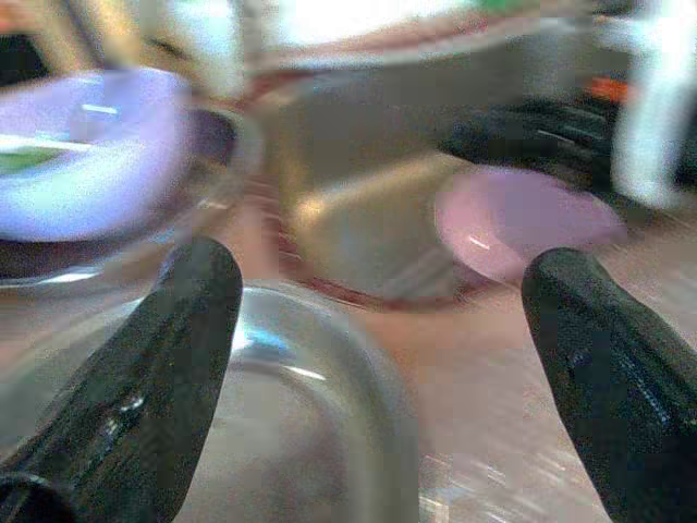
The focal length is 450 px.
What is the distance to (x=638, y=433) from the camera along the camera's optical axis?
6.6 centimetres

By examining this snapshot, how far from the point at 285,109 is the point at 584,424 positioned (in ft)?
1.247

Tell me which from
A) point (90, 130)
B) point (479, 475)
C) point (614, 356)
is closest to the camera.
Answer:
point (614, 356)

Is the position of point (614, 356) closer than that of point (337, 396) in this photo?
Yes

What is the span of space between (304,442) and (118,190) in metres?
0.146

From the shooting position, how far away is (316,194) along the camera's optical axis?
45.8 cm

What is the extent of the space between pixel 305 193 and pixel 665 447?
15.82 inches

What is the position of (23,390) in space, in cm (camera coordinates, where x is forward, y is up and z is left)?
(15.8, -4.7, 11.7)

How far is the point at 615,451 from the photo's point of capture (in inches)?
2.77

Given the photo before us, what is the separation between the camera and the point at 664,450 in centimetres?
6.1

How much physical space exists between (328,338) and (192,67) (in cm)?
33.9

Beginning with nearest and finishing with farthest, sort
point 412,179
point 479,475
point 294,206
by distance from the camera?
point 479,475 < point 294,206 < point 412,179

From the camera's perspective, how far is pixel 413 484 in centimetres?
14.2

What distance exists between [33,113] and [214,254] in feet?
0.873

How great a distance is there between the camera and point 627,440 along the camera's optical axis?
0.068 meters

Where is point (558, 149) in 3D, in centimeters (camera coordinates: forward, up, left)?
(20.8, 5.3, -9.9)

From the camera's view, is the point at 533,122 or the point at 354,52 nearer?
the point at 533,122

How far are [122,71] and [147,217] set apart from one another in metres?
0.130

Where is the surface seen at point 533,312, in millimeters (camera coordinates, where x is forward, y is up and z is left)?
(97, -11, -41)

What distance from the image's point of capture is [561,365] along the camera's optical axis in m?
0.085

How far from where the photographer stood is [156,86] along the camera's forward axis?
0.288 meters

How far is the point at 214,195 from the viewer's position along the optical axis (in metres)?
0.251

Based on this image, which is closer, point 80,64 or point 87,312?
point 87,312
